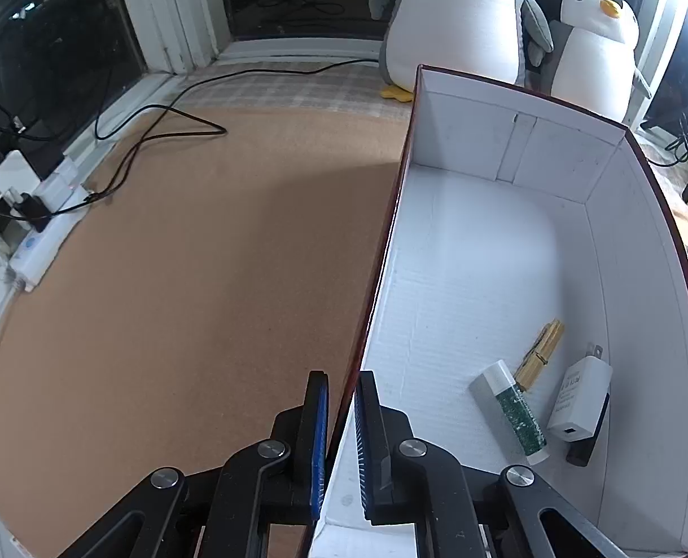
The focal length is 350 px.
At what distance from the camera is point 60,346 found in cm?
22.4

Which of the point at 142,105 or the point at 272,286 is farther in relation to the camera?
the point at 142,105

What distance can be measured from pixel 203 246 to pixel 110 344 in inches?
4.41

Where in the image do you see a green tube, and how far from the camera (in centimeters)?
(512, 411), 18.0 centimeters

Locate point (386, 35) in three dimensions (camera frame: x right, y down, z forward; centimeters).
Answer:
(5.0, -29.0, 33.8)

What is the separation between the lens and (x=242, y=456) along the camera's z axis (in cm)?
7.3

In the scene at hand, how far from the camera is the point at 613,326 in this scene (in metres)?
0.204

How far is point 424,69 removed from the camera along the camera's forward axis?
225 millimetres

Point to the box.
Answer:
(647, 233)

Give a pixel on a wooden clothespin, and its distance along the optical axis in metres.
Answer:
(540, 351), 0.198 metres

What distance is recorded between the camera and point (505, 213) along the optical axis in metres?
0.274

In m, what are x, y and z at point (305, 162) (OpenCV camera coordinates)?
(-0.037, -0.111, 0.316)

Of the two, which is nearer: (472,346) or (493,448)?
(493,448)

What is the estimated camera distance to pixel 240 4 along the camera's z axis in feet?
1.438

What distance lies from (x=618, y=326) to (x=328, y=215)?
0.247m

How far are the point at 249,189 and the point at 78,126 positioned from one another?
327 millimetres

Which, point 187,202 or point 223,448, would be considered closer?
point 223,448

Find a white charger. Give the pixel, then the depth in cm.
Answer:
(577, 394), 16.3 cm

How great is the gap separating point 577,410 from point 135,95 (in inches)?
25.26

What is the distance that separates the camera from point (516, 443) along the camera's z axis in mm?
180

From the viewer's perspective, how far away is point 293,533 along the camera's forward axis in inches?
6.31
